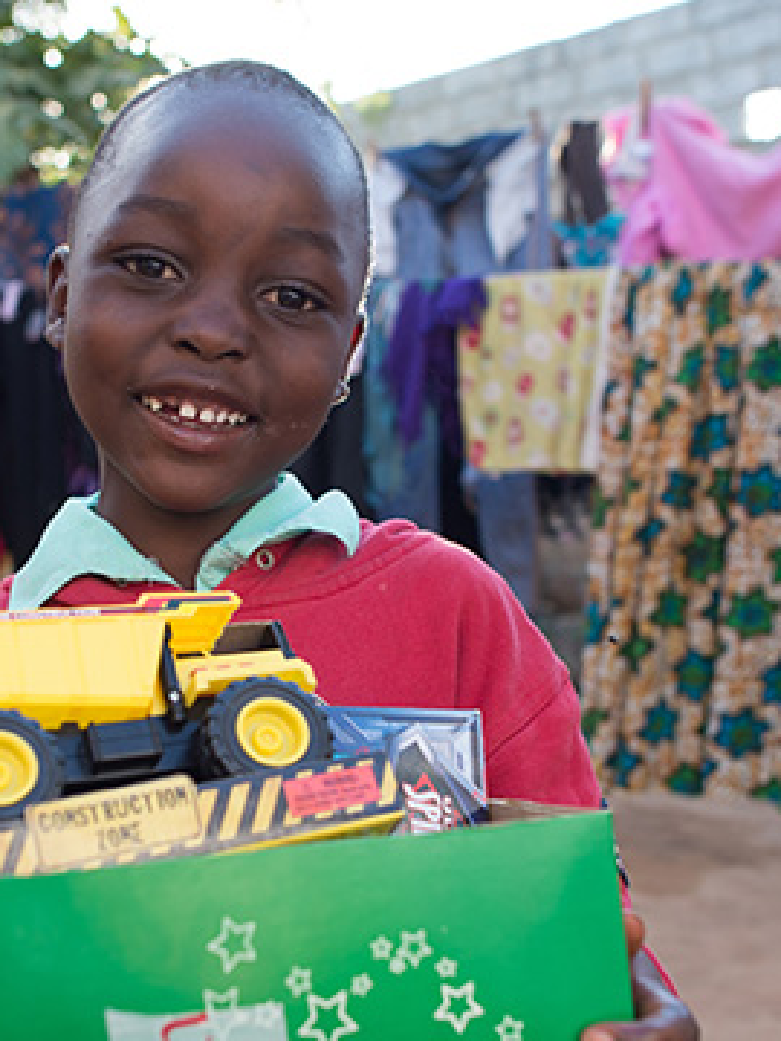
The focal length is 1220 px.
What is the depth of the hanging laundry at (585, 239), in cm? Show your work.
Endpoints: (554, 230), (621, 230)
True span ~ 24.8 cm
Apparent span = 621 - 554 = 67 px
Depth = focal length * true span / apparent span = 1220 * 24.8 / 67 = 451.6 cm
